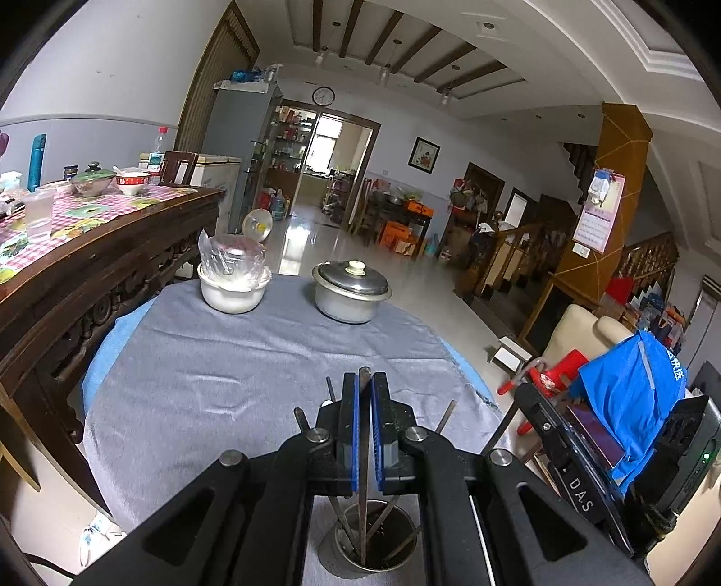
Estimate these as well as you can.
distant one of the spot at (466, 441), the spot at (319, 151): The spot at (319, 151).
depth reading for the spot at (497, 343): 2.48 m.
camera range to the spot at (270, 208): 4.01 m.
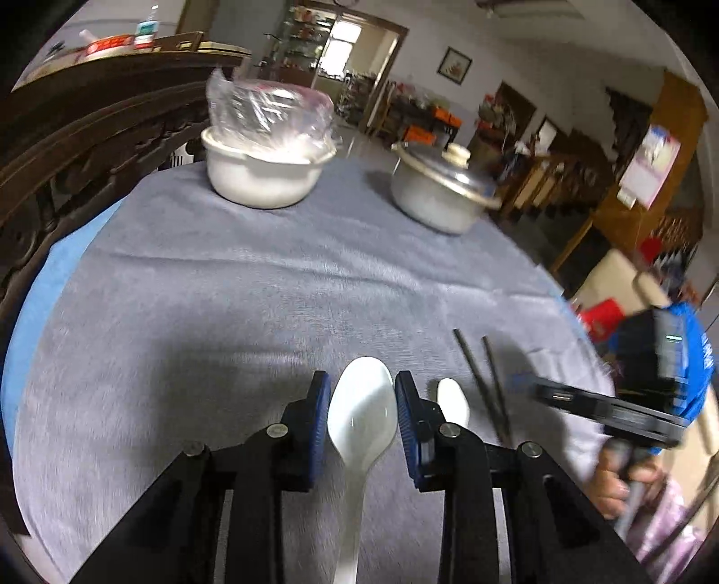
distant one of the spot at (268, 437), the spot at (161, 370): The spot at (161, 370).
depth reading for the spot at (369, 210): 0.41 m.
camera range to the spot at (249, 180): 0.28 m.
